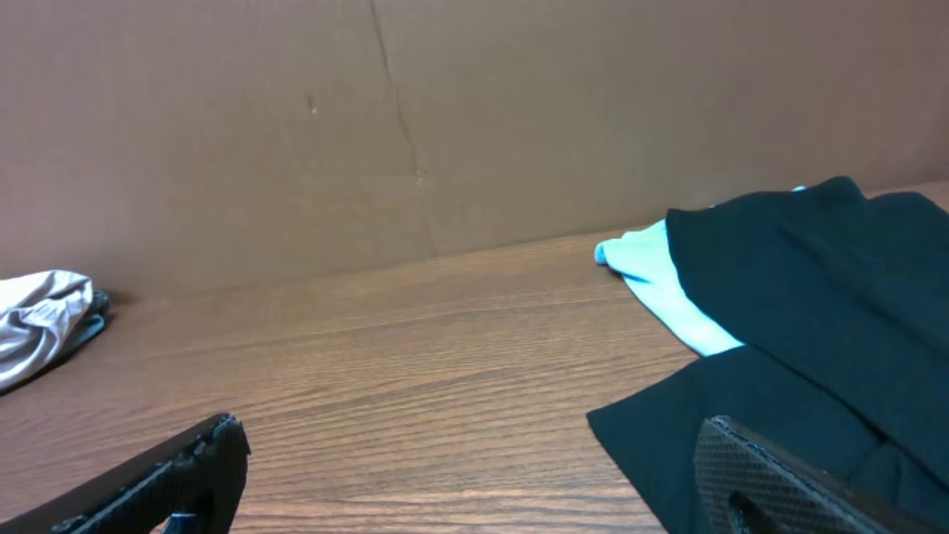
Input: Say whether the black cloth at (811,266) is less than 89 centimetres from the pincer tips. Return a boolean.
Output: True
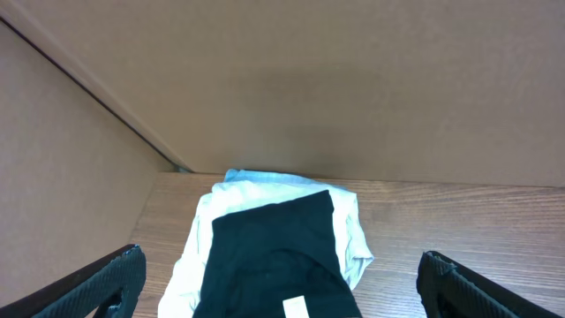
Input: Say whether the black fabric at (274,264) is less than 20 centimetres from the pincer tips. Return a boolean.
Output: False
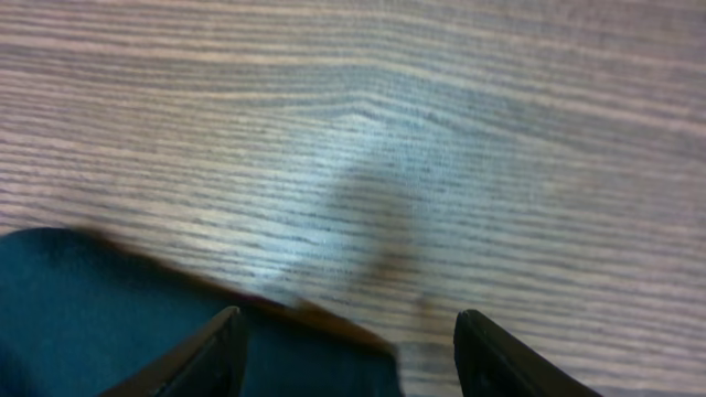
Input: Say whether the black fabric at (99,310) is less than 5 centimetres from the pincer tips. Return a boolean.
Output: False
